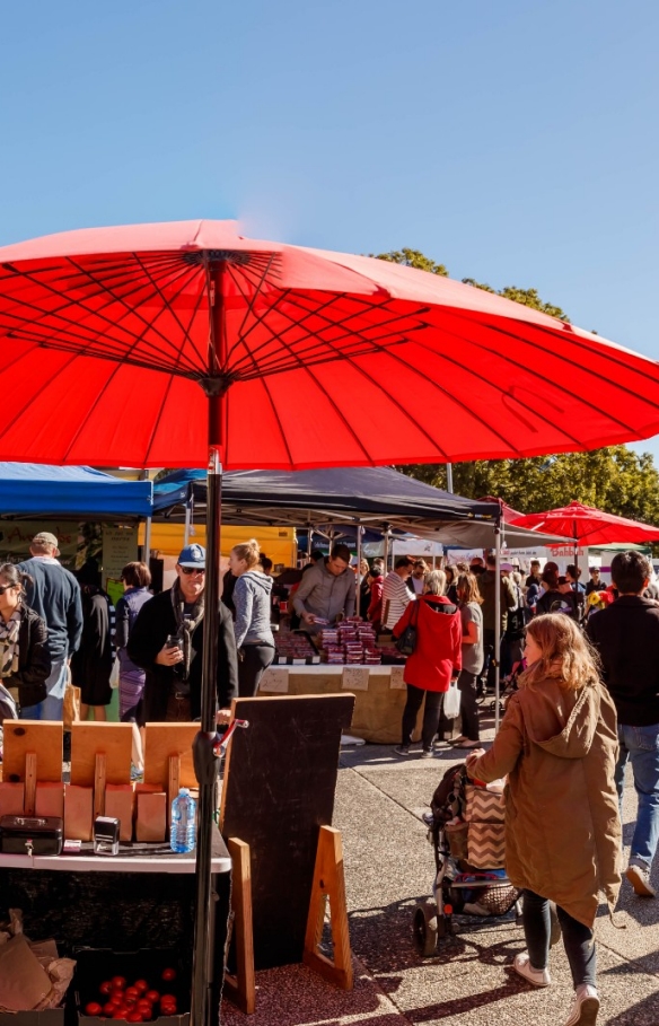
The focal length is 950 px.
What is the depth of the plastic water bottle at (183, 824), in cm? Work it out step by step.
Opposite edges: (184, 787), (182, 854)
Real size ≈ 23.1 cm
Apparent size = √((184 − 182)² + (854 − 787)²) = 67 px
Distance from the camera = focal length × real size / apparent size = 950 × 23.1 / 67 = 327.5 cm
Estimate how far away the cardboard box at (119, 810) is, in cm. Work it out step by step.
Opposite edges: (123, 784), (123, 841)
Real size ≈ 20.3 cm
Apparent size = 841 − 784 = 57 px
Distance from the camera = focal length × real size / apparent size = 950 × 20.3 / 57 = 338.3 cm
